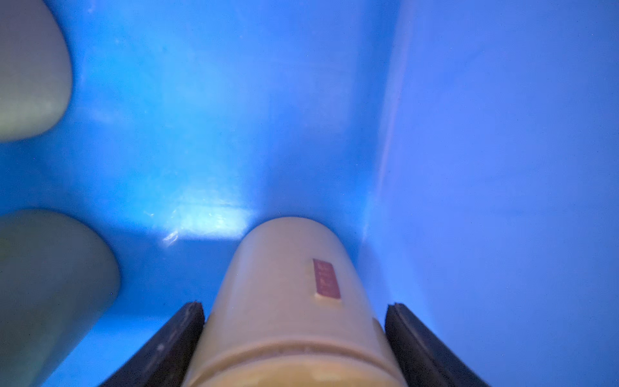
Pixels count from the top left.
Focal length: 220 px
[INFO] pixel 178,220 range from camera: 13.7 centimeters
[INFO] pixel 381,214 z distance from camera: 13.0 centimeters
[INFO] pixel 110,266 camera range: 13.9 centimeters
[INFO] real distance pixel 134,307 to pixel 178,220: 7.6 centimeters
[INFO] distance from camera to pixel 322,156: 12.8 centimeters
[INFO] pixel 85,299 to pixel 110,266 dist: 2.1 centimeters
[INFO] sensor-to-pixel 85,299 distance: 12.1 centimeters
